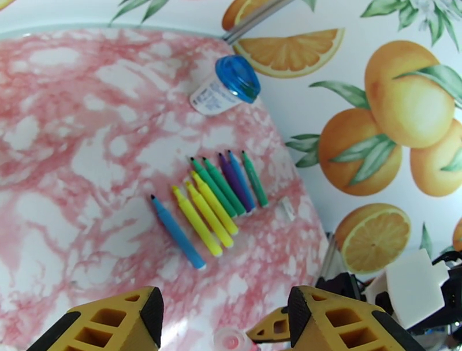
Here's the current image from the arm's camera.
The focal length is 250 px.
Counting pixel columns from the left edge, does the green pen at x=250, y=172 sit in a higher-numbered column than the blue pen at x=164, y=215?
yes

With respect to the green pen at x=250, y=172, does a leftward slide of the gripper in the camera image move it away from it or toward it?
away from it

